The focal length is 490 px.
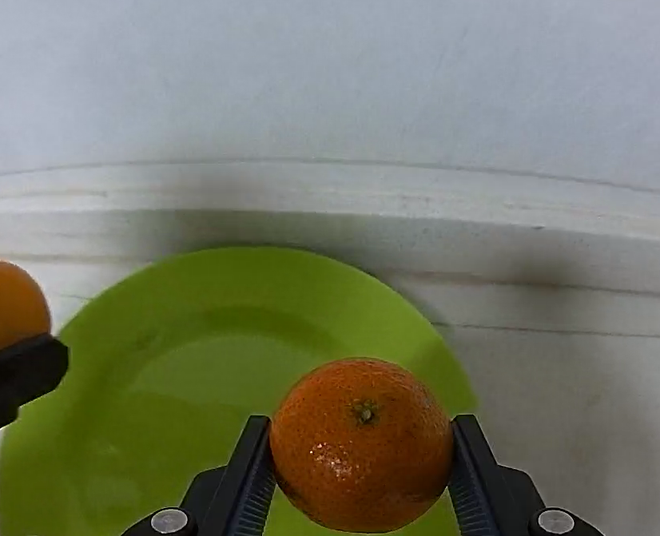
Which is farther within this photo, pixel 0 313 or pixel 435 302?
pixel 435 302

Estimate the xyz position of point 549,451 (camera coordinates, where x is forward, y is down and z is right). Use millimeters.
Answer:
(193, 81, 97)

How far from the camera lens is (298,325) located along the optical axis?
23.3cm

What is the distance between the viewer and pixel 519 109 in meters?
0.192

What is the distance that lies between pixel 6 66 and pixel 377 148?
0.198 meters

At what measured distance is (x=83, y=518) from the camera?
0.178m

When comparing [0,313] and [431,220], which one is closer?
[0,313]

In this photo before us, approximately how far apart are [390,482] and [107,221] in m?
0.231

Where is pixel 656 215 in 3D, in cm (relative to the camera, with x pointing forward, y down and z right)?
(21.3, -3.0, 16.7)

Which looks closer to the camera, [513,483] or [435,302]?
[513,483]

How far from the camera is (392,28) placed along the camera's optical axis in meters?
0.175

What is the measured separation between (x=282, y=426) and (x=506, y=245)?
0.172m

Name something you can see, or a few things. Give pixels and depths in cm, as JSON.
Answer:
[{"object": "white worktop", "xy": [633, 385], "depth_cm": 20.8}, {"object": "green plate", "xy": [193, 370], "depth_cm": 22.6}, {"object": "bumpy mandarin", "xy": [360, 446], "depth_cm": 9.3}]

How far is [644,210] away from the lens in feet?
0.702

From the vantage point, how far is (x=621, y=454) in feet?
0.610

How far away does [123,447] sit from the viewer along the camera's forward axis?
0.202 m

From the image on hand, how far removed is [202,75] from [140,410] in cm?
15.5

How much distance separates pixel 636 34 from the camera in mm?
153
